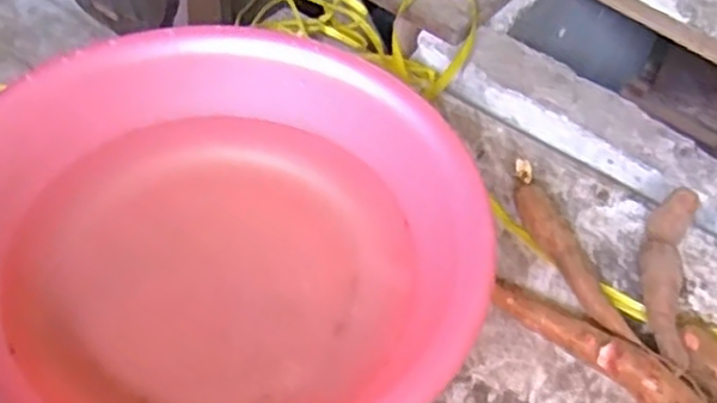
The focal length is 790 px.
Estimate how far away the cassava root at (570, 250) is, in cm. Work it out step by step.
Opposite edges: (516, 158), (636, 343)
Actual span ≈ 19.7 cm
Apparent span = √((636 - 516)² + (343 - 158)²) = 221 px
Depth = focal length × actual span / apparent span = 790 × 19.7 / 221 = 70.4 cm
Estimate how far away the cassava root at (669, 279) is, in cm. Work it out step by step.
Opposite edges: (684, 188), (673, 364)
Actual span ≈ 15.5 cm
Apparent span = √((684 - 673)² + (364 - 188)²) = 176 px
Depth = focal length × actual span / apparent span = 790 × 15.5 / 176 = 69.6 cm
